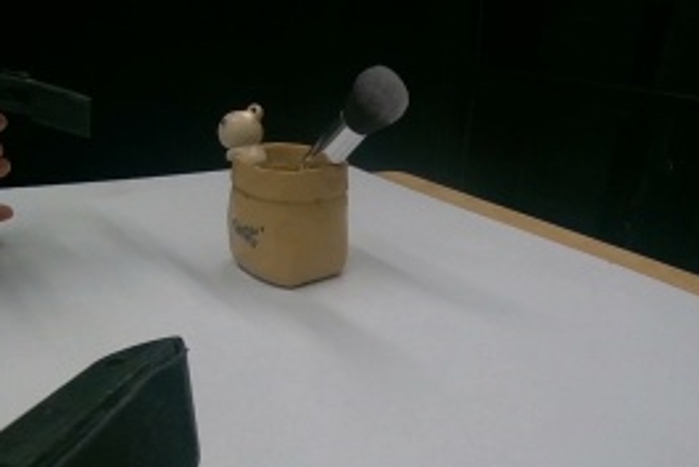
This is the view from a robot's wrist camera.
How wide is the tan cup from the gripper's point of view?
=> 7.3 centimeters wide.
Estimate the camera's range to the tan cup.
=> It's about 34.6 centimeters away.
